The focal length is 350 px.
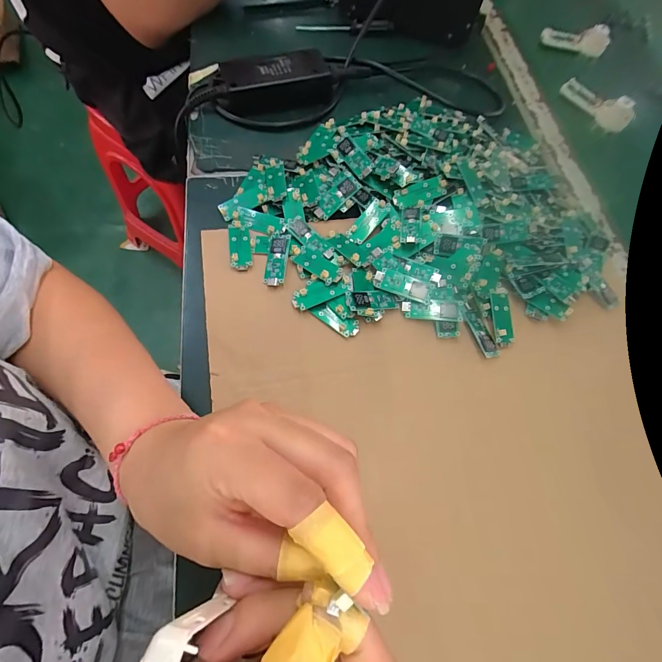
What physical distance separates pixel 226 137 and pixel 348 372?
28.0 cm

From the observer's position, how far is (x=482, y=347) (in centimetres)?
30.1

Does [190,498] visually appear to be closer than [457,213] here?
Yes

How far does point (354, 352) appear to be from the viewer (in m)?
0.295

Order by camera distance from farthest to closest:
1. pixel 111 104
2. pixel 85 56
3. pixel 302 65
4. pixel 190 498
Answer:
pixel 111 104
pixel 85 56
pixel 302 65
pixel 190 498

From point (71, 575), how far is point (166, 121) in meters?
0.645

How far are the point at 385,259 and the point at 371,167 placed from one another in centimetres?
9.9

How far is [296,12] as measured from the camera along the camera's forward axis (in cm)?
45.8

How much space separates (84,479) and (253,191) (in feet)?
0.885

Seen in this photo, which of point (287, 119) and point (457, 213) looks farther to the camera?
point (287, 119)

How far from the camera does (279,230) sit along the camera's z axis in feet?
1.072

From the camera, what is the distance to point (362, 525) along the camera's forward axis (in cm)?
13.1

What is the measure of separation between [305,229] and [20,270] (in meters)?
0.210

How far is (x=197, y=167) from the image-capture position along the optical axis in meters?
0.356

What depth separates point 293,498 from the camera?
12.1cm

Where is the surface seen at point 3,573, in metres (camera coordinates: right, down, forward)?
(-0.153, 0.114, 0.165)

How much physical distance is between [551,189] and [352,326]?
10.11 inches

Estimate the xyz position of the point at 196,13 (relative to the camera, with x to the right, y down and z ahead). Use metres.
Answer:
(-0.167, -0.395, 0.439)

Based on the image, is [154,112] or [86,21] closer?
[86,21]

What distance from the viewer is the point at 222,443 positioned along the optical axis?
0.132 m

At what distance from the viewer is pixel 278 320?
0.298m

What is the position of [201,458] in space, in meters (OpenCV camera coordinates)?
(-0.048, 0.048, 0.132)

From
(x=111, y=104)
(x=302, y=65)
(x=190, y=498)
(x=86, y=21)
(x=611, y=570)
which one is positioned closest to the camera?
(x=190, y=498)
